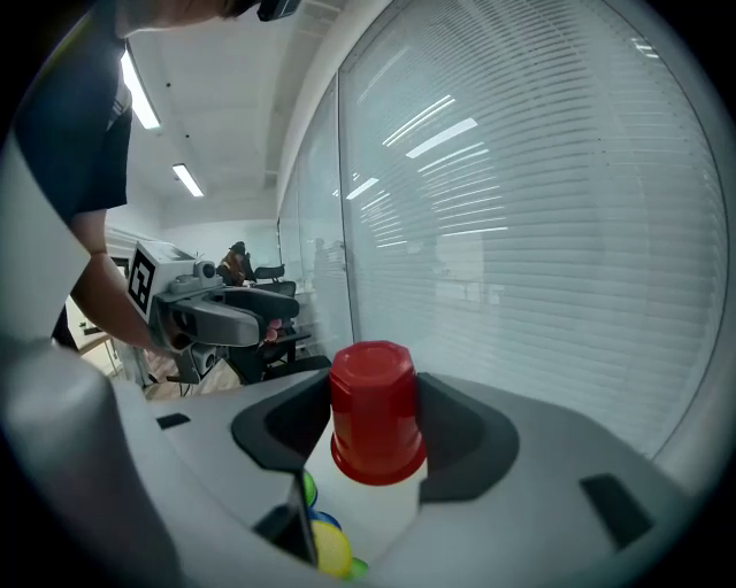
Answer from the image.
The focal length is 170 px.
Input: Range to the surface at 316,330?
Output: ~59.5 in
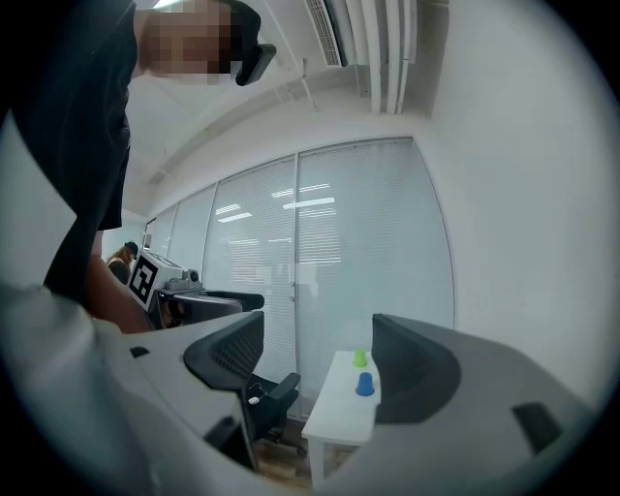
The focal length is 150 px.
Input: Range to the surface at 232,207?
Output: ~53.7 in
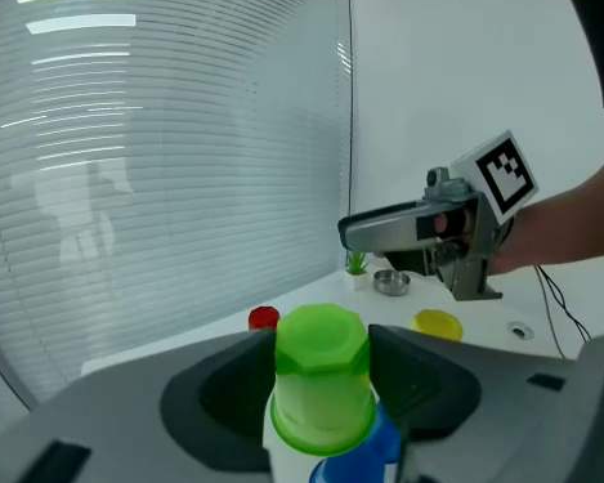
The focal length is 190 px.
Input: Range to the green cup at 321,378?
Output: ~3.3 in
